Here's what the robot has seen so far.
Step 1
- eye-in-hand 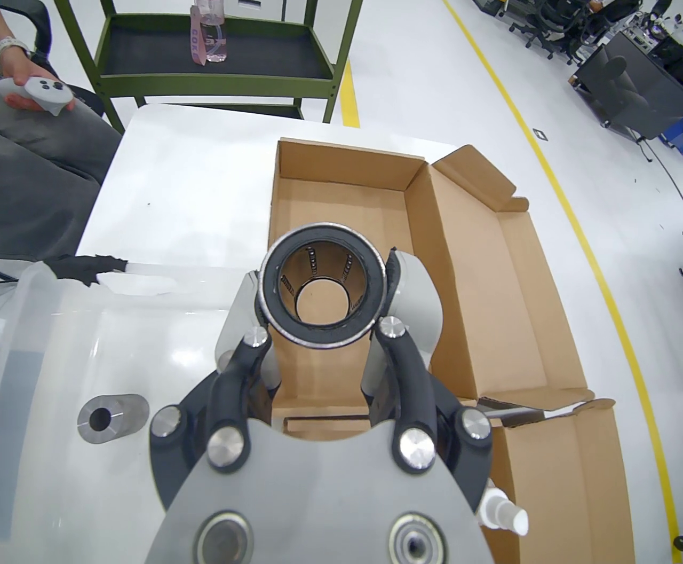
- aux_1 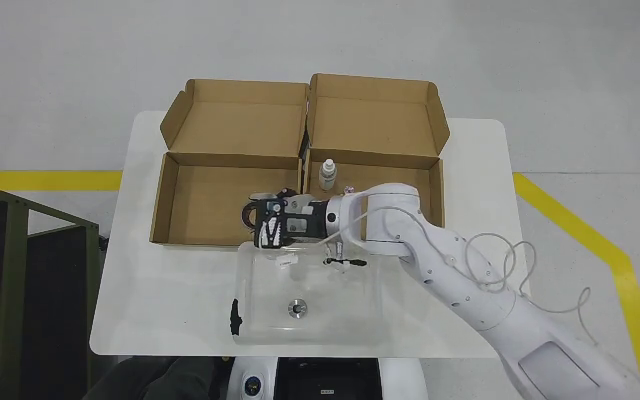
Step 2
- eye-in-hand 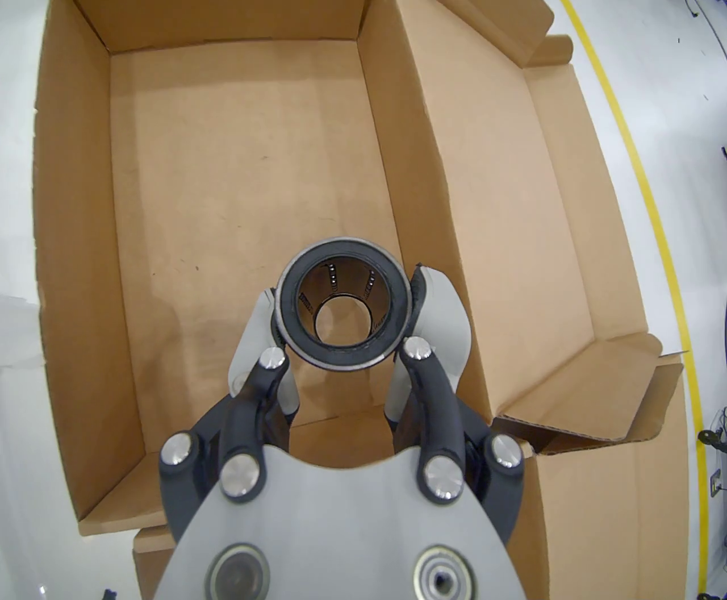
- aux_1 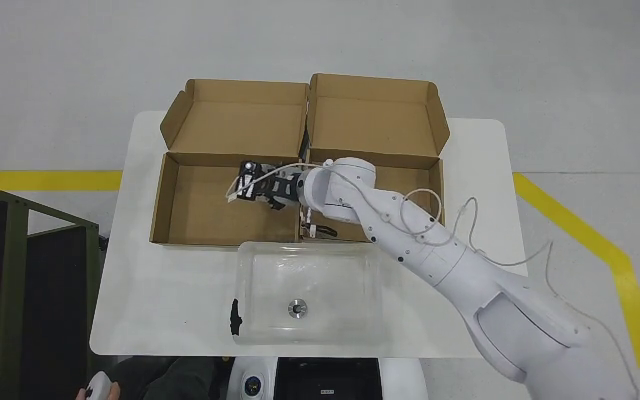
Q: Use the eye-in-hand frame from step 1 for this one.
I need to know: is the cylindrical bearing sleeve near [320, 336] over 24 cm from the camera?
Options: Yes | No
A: No
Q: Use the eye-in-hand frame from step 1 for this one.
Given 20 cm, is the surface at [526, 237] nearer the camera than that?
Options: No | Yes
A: No
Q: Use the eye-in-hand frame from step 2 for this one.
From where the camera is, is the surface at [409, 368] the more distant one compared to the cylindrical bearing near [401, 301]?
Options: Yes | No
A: No
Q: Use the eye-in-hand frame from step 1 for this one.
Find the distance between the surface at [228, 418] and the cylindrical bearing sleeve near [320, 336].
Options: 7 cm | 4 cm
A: 4 cm
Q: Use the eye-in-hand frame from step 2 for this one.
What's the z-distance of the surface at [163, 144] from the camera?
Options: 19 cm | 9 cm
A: 19 cm
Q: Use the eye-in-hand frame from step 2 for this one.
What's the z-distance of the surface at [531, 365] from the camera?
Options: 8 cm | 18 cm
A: 18 cm
